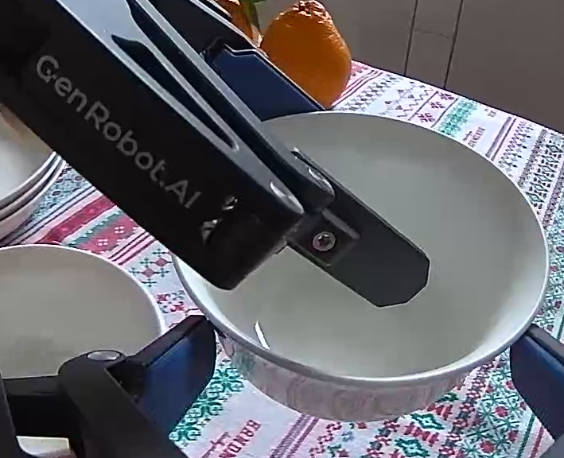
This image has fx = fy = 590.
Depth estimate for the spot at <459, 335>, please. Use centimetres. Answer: 16.1
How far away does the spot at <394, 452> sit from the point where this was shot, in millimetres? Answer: 251
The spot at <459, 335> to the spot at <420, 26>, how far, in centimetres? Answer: 102.2
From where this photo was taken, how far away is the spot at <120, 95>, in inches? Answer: 3.3
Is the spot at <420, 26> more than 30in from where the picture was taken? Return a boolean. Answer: true
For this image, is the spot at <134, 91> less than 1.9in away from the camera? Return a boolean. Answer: false
